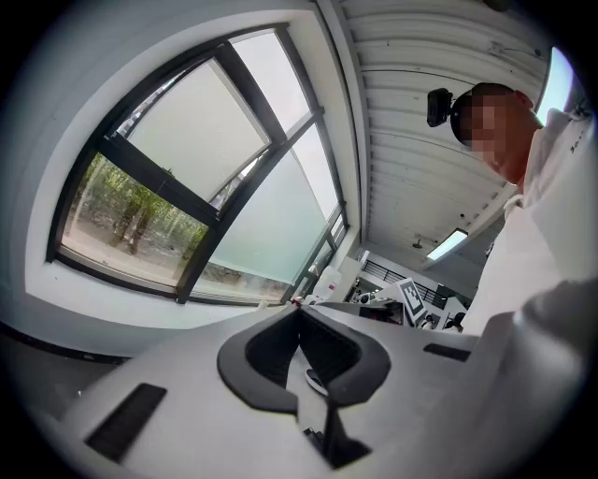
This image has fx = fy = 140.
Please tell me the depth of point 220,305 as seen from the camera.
approximately 1.154m
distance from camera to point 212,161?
approximately 0.898m
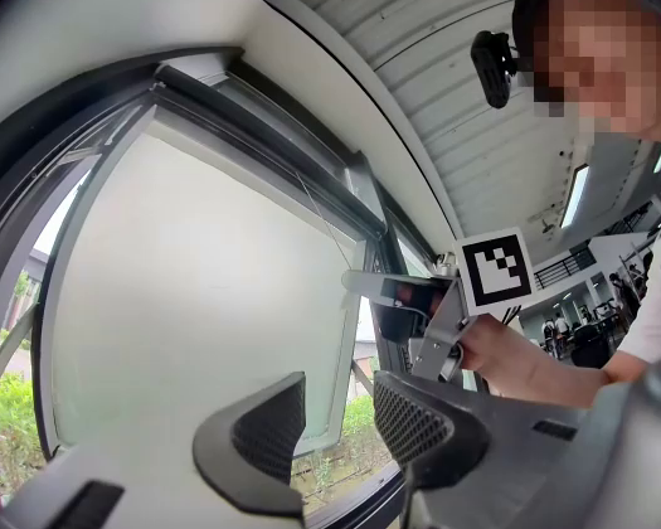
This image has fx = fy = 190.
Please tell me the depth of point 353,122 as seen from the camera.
approximately 0.994m
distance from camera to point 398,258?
approximately 0.679m
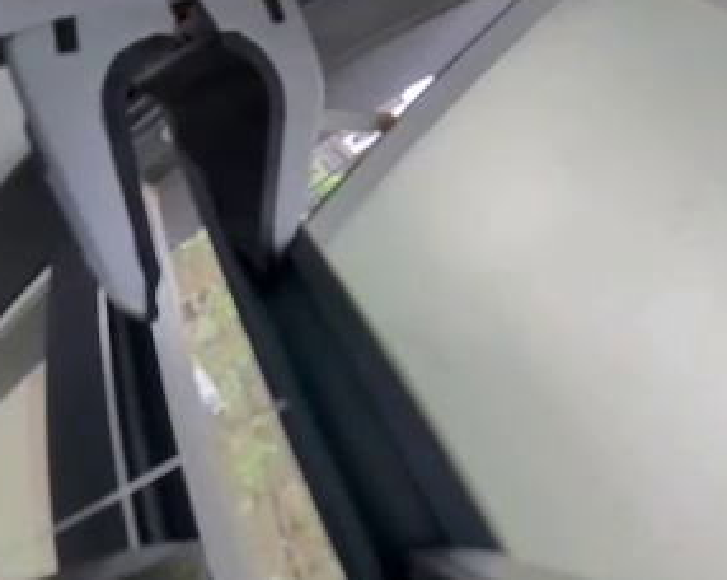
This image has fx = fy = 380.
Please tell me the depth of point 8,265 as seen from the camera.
approximately 0.404m
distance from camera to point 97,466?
approximately 0.140m
